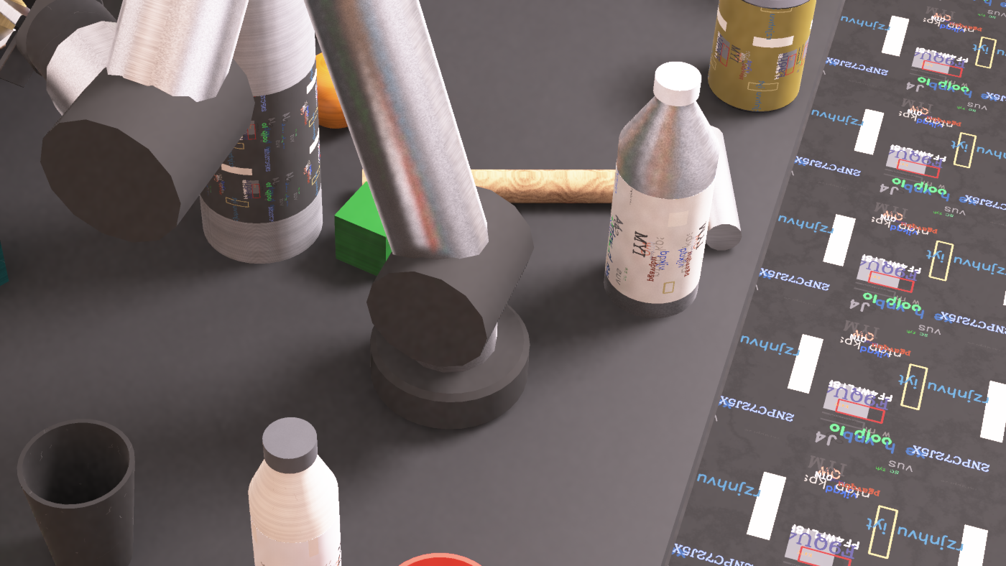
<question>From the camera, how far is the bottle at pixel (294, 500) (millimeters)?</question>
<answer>About 1034 mm.</answer>
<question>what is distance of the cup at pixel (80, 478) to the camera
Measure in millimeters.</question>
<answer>About 1138 mm.</answer>
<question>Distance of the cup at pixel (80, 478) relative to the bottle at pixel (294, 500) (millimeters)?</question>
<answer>About 176 mm.</answer>
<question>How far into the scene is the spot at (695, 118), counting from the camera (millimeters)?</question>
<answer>About 1216 mm.</answer>
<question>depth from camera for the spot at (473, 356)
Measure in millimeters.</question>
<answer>About 1181 mm.</answer>
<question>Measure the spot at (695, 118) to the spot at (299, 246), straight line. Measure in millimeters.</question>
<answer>About 312 mm.</answer>
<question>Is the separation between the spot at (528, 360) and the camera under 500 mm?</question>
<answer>No.</answer>
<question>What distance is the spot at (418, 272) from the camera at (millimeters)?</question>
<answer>About 1147 mm.</answer>
